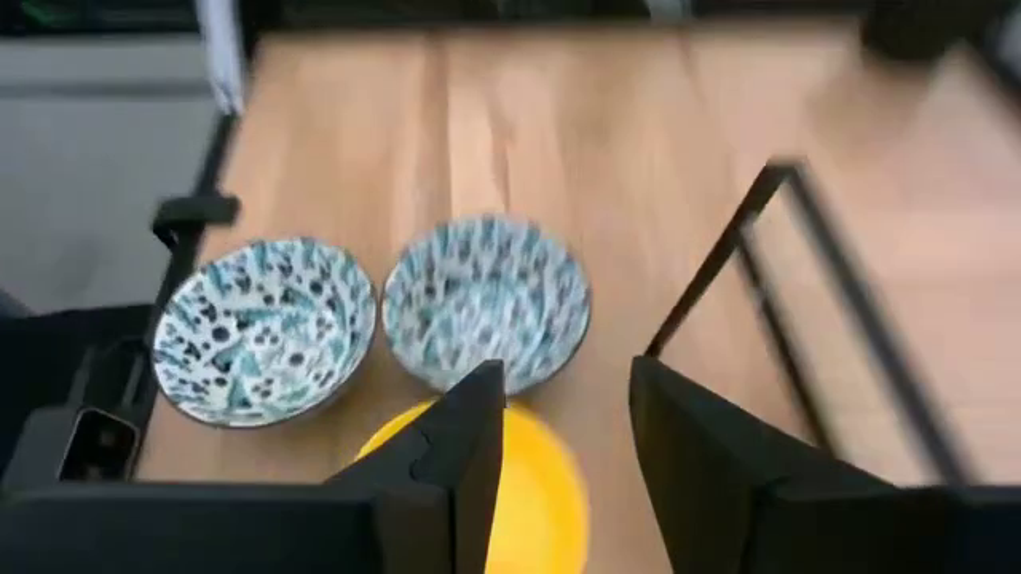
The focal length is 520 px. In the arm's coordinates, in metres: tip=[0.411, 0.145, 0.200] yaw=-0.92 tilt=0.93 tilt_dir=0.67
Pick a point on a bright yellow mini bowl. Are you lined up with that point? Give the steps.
Bright yellow mini bowl: at (540, 520)
Spot straight below the gripper: (544, 517)
Error right in the image ≈ -0.002 m
Error up in the image ≈ -0.001 m
Image right, in the arm's axes = (cos(yaw), sin(yaw)) = (cos(-0.92), sin(-0.92)) = (0.606, -0.796)
Image up, in the arm's axes = (-sin(yaw), cos(yaw)) = (0.796, 0.606)
Move = error right * image right + error up * image up = -0.002 * (0.606, -0.796) + (-0.001) * (0.796, 0.606) = (-0.002, 0.001) m
New position = tip + move = (0.411, 0.145) + (-0.002, 0.001) = (0.409, 0.146) m
Length of the move = sqrt((-0.002)^2 + 0.001^2) = 0.002 m
Lined up (within 0.02 m)? 0.002 < 0.02, so yes
